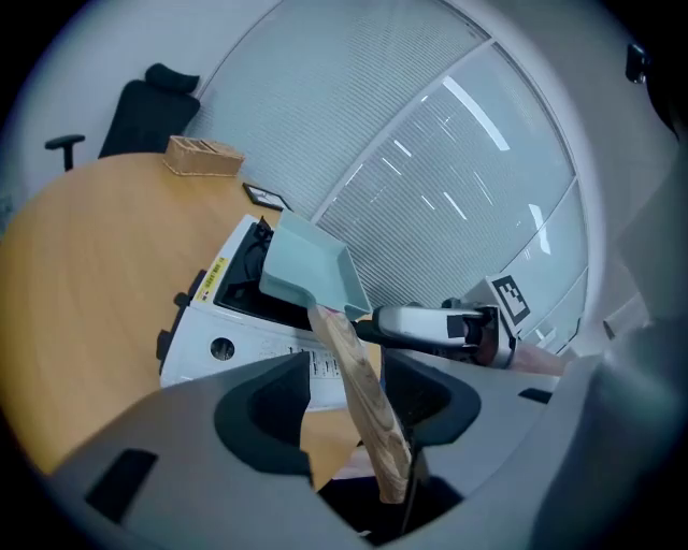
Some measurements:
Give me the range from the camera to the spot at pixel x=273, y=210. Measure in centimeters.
It's about 59.2cm away.
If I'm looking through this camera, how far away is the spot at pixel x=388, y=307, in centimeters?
Approximately 12.8cm.
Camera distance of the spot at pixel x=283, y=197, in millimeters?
752mm, roughly.
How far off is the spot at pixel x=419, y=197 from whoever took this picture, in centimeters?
The camera is 70.0cm from the spot at pixel x=419, y=197.
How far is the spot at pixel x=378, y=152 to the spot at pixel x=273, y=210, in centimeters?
Around 53.1cm.
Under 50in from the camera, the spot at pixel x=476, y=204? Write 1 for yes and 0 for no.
1
